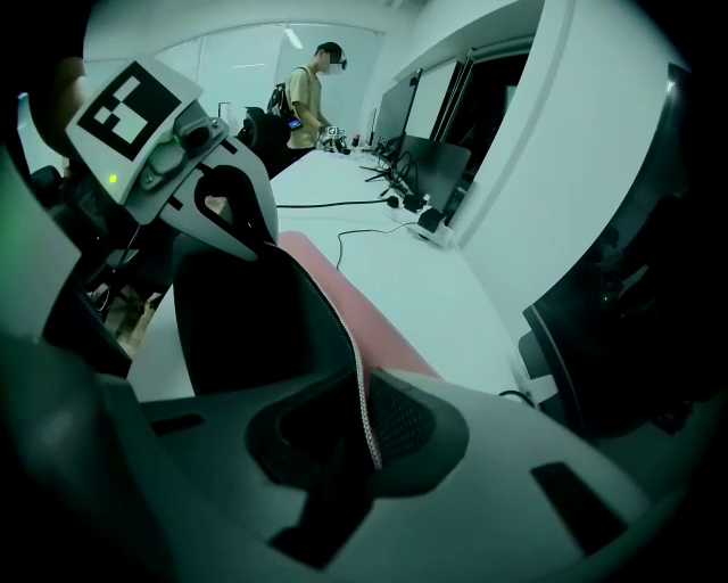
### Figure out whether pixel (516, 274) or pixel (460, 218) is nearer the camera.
Pixel (516, 274)

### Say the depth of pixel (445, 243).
42.6 centimetres

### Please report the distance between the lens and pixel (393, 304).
26.6 centimetres

